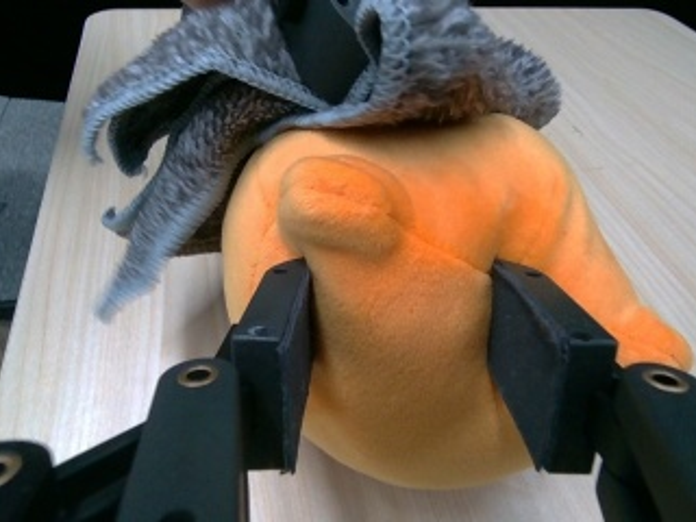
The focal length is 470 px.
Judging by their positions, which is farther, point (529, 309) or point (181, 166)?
point (181, 166)

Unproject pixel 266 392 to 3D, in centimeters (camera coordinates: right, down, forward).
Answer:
(-1.2, 1.9, 6.9)

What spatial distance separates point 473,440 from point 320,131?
70mm

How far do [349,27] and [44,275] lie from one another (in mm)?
194

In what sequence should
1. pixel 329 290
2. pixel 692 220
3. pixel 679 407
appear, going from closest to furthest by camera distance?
pixel 679 407 < pixel 329 290 < pixel 692 220

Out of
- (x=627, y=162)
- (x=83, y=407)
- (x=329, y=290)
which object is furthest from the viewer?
(x=627, y=162)

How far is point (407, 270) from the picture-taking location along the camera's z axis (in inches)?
3.49

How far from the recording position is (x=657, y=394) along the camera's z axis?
6.0 cm

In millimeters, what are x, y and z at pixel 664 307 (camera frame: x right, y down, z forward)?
(158, 23, 233)

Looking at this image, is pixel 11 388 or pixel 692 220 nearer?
pixel 11 388

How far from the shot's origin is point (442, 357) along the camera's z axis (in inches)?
3.58

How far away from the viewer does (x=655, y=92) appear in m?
0.40

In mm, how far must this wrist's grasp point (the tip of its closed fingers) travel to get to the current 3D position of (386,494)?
91

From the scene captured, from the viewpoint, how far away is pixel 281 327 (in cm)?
7.0

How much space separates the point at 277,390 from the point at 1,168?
4.933 ft

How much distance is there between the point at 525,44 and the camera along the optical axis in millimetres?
437

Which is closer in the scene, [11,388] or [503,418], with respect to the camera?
[503,418]

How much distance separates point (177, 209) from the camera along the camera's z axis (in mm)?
137

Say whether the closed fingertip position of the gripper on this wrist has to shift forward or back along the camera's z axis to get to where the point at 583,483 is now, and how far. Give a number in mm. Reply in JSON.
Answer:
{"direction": "forward", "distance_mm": 59}

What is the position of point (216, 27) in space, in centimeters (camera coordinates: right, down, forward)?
(-3.2, -5.7, 11.5)

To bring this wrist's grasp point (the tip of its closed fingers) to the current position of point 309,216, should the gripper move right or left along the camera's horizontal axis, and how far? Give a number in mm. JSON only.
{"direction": "left", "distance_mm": 17}

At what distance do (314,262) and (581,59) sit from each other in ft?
1.45

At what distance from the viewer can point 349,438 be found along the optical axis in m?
0.10

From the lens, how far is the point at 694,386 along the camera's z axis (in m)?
0.06

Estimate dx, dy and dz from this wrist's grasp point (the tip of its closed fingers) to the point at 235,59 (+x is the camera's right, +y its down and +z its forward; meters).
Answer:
(-0.037, -0.055, 0.001)

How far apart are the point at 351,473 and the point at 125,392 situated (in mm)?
91

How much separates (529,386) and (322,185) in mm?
49
